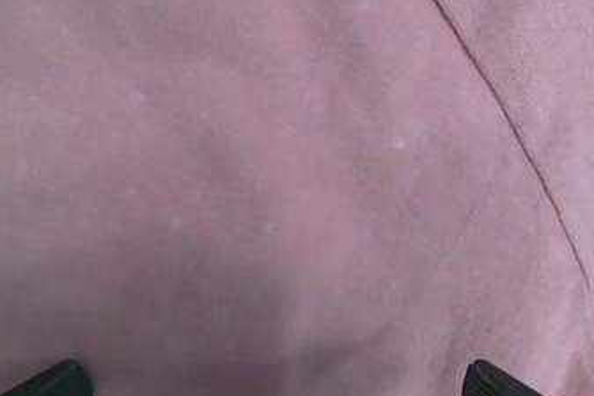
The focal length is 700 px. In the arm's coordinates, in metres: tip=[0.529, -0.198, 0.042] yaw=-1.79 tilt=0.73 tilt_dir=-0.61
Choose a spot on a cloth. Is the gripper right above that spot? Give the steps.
Cloth: pixel (273, 137)
Going straight down, the gripper lands at: (252, 355)
Error right in the image ≈ 0.005 m
Error up in the image ≈ 0.049 m
Image right, in the arm's axes = (cos(yaw), sin(yaw)) = (cos(-1.79), sin(-1.79)) = (-0.217, -0.976)
Image up, in the arm's axes = (-sin(yaw), cos(yaw)) = (0.976, -0.217)
Move = error right × image right + error up × image up = 0.005 × (-0.217, -0.976) + 0.049 × (0.976, -0.217) = (0.047, -0.016) m
New position = tip + move = (0.529, -0.198) + (0.047, -0.016) = (0.576, -0.214) m
Length of the move = √(0.047² + (-0.016)²) = 0.050 m
Lined up (within 0.02 m)? 0.050 ≥ 0.02, so no
